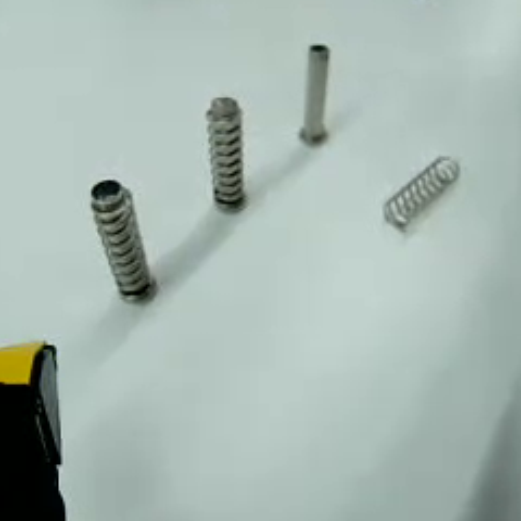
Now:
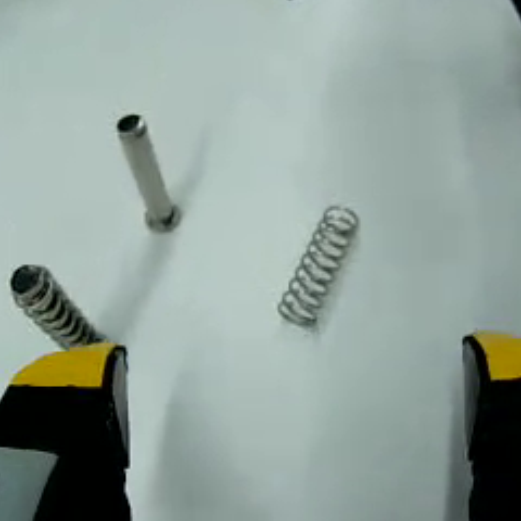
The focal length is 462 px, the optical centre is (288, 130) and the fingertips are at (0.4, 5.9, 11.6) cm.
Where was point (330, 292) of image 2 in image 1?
[422, 211]
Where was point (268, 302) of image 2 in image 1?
[377, 203]
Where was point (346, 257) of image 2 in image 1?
[441, 194]
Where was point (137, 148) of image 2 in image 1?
[319, 69]
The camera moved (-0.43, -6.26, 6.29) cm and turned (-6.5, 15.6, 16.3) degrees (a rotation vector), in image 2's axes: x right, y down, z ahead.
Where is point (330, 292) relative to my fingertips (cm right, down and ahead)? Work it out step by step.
Match in image 1: (422, 211)
Lens distortion: small
Corrected for the turn = (422, 211) rotated by (6.5, -15.6, -16.3) degrees = (302, 135)
Shift in y = 135 − 292 = -157 px
Pixels from centre = 135 − 130 = 5 px
Depth = (focal length × move down − pixels from centre × move ahead) / shift = (462 × (-6.26) − 5 × 6.29) / (-157) = (-2892.12 − 31.45) / (-157) = -2923.57 / (-157) = 18.6 cm
Right of the camera ≈ 1.8 cm
Down from the camera ≈ 6.8 cm
From the fingertips = (right, down, depth) − fingertips = (1.8, 6.8, 18.6) − (0.4, 5.9, 11.6) = (1.4, 0.9, 7.0) cm
Between the fingers? no
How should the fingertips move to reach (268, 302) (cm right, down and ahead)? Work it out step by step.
Match in image 1: (377, 203)
Lens distortion: small
Corrected for the turn = (377, 203) rotated by (6.5, -15.6, -16.3) degrees = (260, 140)
Shift in y = 140 − 302 = -162 px
Pixels from centre = 140 − 130 = 10 px
Depth = (focal length × move down − pixels from centre × move ahead) / shift = (462 × (-6.26) − 10 × 6.29) / (-162) = (-2892.12 − 62.9) / (-162) = -2955.02 / (-162) = 18.2 cm
Right of the camera ≈ -0.8 cm
Down from the camera ≈ 7.1 cm
From the fingertips = (right, down, depth) − fingertips = (-0.8, 7.1, 18.2) − (0.4, 5.9, 11.6) = (-1.2, 1.2, 6.6) cm
Between the fingers? no
